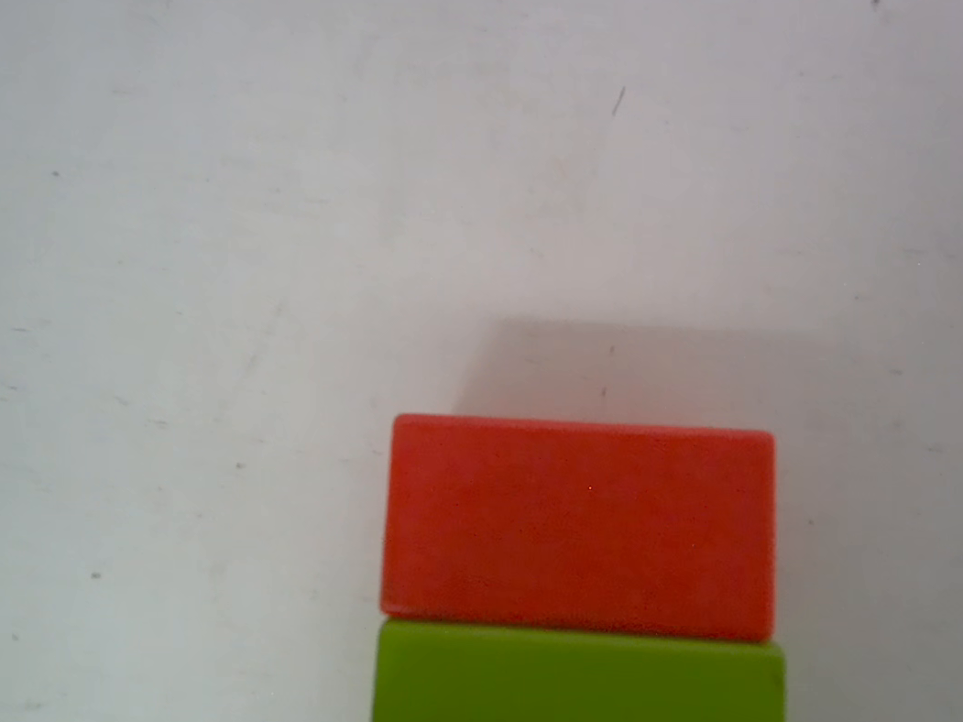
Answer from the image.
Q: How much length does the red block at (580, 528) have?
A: 2.2 inches
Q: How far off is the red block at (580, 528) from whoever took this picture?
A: 3.6 inches
